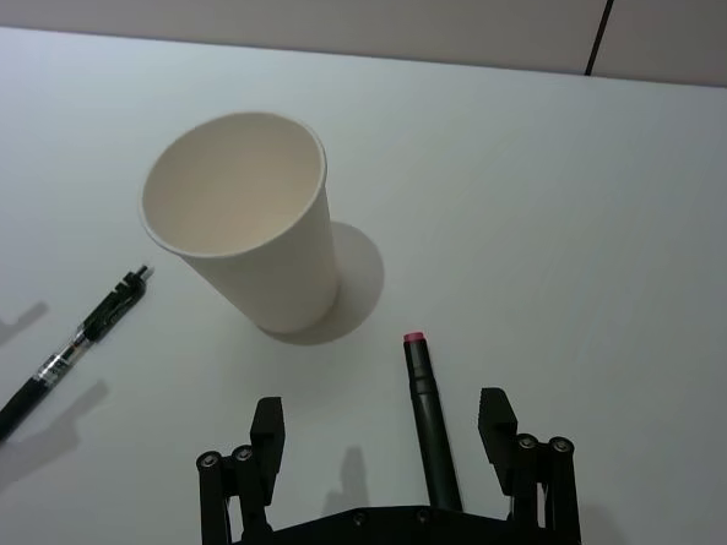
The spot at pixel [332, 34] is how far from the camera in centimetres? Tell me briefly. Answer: Its depth is about 42.2 centimetres.
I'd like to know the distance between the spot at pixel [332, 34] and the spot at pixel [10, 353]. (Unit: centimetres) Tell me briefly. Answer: approx 35.2 centimetres
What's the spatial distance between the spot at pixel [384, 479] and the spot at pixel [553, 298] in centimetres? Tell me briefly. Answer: Roughly 14.9 centimetres.
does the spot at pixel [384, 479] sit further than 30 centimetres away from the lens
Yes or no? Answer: no
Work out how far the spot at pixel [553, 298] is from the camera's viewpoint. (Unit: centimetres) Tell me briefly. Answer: Estimated at 29.9 centimetres.
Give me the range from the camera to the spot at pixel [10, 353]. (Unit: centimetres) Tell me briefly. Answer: It's roughly 32.4 centimetres from the lens.
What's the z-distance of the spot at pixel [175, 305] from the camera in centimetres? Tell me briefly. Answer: About 32.7 centimetres from the camera.
